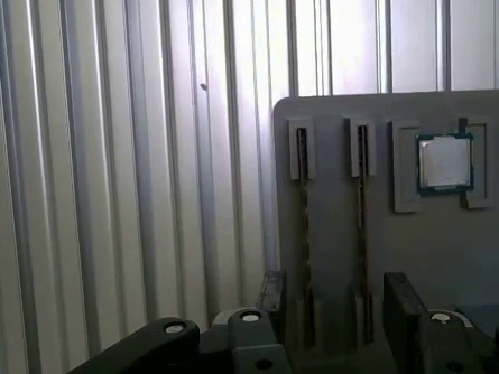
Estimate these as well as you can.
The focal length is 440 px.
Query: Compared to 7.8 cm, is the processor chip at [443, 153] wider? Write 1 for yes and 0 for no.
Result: 0
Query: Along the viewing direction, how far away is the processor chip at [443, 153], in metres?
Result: 0.275 m
